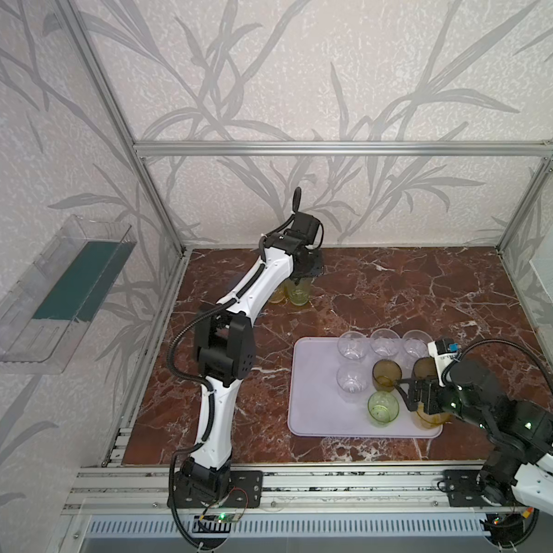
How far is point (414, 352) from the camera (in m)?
0.96
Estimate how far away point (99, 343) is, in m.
0.86
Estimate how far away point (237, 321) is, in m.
0.55
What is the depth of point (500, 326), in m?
1.03
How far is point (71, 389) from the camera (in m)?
0.76
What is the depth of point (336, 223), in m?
1.22
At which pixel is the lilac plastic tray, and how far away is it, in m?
(329, 392), 0.893 m
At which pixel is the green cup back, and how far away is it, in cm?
(383, 406), 86.2 cm
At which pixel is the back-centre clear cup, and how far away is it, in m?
(385, 343), 0.937 m
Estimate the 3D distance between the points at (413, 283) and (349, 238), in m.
0.29
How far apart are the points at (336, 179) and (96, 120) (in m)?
0.65
